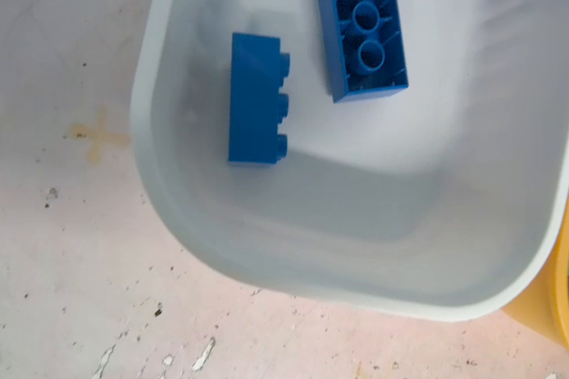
Any idea how wide the small blue lego at pixel (258, 62) is? A rough figure will do.

About 2 cm, judging by the image.

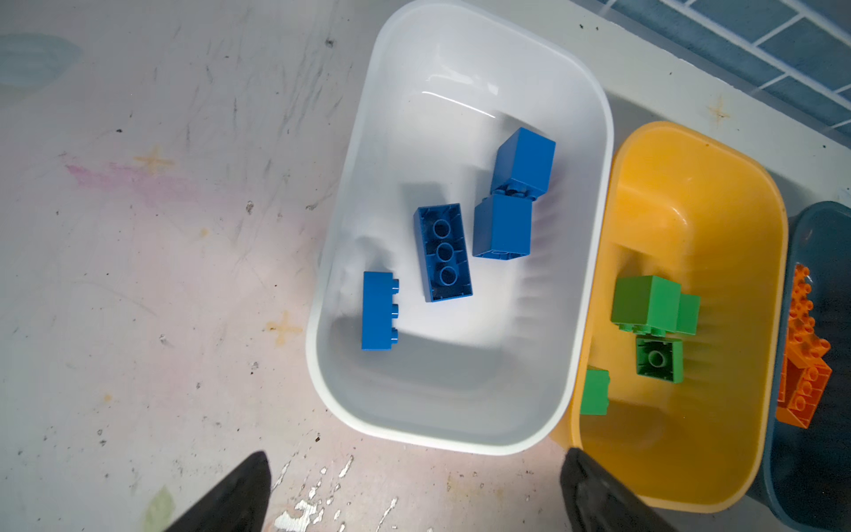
Any idea how wide the blue brick at pixel (379, 335) is? A rough figure will do.

About 2 cm, judging by the image.

